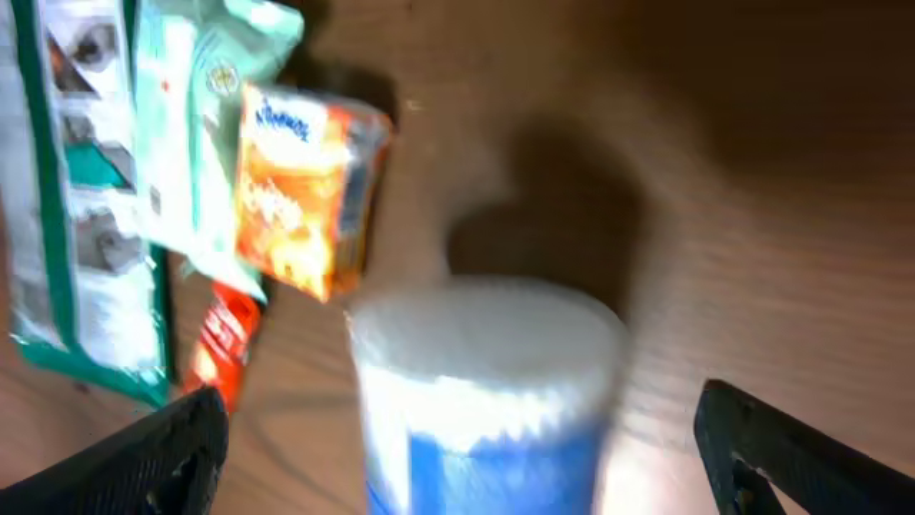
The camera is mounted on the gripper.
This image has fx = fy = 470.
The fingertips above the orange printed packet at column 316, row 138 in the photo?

No.

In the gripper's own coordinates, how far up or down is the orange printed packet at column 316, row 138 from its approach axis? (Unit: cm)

Up 4.1 centimeters.

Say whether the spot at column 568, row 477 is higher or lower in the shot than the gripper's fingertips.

Lower.

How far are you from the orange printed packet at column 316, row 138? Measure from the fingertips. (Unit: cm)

11.5 centimeters.

